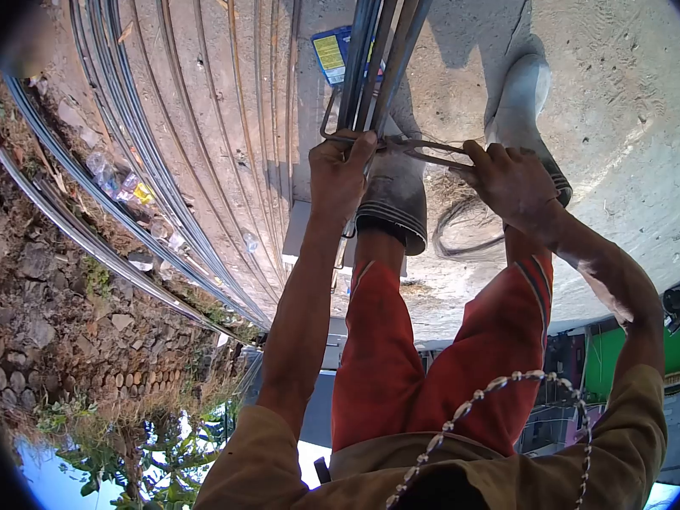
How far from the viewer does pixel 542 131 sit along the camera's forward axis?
446mm

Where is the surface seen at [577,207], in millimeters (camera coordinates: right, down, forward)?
(868, -174, 654)

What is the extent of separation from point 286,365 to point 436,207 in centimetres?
82.1

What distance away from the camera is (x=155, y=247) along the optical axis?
136.5 centimetres

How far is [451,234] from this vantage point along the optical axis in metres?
1.017

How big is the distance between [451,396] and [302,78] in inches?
25.29

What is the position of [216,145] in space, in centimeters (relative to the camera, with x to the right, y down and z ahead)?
(-35.8, -30.9, 64.6)

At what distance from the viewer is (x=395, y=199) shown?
0.462 m

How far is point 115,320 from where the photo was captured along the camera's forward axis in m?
1.641

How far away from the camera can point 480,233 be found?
0.978 m

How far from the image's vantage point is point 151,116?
51.7 cm

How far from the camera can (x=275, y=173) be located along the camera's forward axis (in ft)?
2.428

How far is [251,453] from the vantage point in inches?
6.43

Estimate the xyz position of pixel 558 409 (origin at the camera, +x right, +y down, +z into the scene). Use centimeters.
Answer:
(611.3, 445.9, 447.0)
